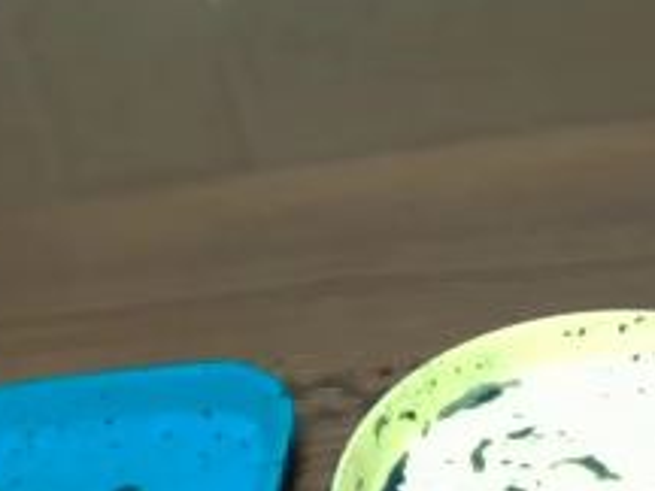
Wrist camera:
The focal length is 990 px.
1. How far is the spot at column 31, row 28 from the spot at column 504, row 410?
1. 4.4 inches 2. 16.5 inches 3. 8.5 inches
2. 16.5 inches
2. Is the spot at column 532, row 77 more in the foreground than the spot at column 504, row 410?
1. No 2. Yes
1. No
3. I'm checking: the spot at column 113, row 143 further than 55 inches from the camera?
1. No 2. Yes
1. No
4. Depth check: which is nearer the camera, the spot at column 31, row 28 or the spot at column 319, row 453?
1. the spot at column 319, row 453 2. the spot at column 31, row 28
1. the spot at column 319, row 453
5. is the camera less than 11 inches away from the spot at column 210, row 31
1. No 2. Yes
1. No
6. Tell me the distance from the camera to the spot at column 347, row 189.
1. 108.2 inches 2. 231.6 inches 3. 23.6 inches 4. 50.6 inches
3. 23.6 inches
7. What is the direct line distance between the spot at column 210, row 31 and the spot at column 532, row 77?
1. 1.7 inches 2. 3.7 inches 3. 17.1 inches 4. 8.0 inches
4. 8.0 inches
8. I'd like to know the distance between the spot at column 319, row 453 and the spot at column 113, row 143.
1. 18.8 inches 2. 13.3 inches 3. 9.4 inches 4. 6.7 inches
2. 13.3 inches
